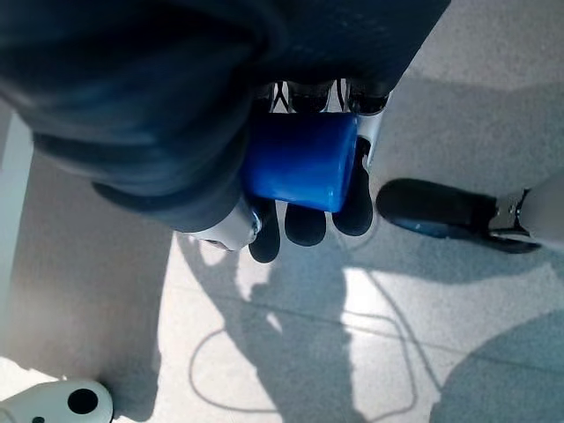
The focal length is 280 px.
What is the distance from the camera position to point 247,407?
411 mm

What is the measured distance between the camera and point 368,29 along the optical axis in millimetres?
63

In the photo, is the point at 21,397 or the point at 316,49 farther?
the point at 21,397

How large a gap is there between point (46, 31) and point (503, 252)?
1.664 ft

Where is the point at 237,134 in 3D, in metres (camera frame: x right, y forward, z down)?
(-0.007, 0.065, -0.021)

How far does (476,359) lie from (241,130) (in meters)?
0.485

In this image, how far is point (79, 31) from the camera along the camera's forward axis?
0.044 m

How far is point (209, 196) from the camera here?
7.0 cm

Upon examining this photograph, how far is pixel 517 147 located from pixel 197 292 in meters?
0.505

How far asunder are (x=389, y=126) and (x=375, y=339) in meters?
0.310

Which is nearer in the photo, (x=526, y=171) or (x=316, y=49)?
(x=316, y=49)

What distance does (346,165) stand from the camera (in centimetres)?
8.7

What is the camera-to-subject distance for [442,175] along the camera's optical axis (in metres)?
0.404

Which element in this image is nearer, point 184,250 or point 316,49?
point 316,49

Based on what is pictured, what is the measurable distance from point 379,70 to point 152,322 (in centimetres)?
44.7

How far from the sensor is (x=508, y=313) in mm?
388

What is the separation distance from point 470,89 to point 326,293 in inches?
14.00

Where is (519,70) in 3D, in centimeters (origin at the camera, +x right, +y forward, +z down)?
(35.2, 38.5, -21.8)

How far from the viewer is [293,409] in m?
0.405

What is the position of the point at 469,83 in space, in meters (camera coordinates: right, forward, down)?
(0.284, 0.393, -0.201)

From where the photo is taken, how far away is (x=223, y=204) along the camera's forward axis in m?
0.079
